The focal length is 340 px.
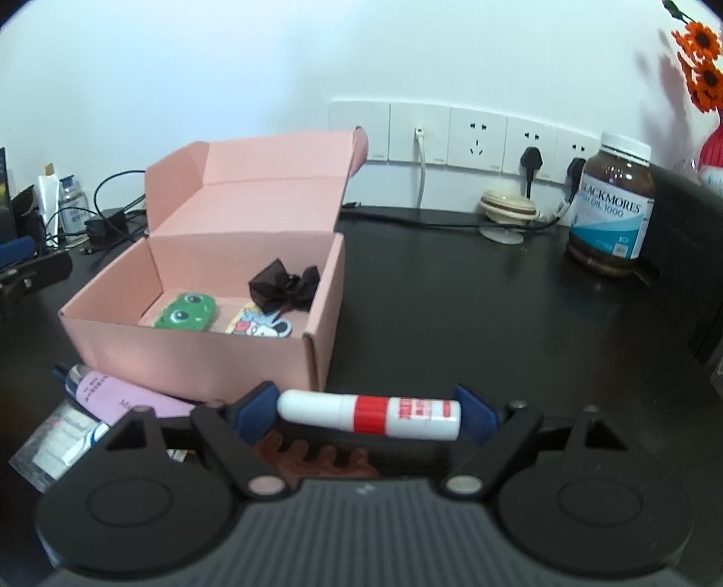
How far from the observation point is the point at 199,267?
9.64 inches

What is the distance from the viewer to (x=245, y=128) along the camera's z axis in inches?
17.13

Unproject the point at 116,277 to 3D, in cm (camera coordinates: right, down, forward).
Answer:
(-18.3, -2.2, 19.7)

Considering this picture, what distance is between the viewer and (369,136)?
43.0 cm

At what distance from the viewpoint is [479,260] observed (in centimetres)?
33.1

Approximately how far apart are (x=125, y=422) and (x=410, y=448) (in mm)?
129

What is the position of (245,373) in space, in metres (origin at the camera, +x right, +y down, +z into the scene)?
(-0.056, 0.031, 0.151)

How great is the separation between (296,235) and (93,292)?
0.504 feet

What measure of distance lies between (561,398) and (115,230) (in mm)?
603

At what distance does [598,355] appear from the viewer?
0.684 feet

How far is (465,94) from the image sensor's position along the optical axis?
0.385 metres

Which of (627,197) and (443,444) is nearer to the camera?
(443,444)

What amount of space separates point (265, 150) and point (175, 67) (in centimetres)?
31.3

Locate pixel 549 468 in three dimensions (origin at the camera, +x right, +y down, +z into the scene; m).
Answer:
(0.037, 0.032, 0.054)

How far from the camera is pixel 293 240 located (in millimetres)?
233

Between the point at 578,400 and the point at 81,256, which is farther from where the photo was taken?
the point at 81,256

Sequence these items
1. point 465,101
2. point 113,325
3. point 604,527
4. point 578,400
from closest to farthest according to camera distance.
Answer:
point 604,527 < point 113,325 < point 578,400 < point 465,101

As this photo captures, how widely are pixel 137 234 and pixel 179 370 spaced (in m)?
0.376

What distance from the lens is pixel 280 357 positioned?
14.4 cm

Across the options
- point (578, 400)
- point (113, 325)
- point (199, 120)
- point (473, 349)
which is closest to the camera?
point (113, 325)

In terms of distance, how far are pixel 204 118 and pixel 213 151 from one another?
194mm

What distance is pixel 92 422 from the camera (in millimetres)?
139
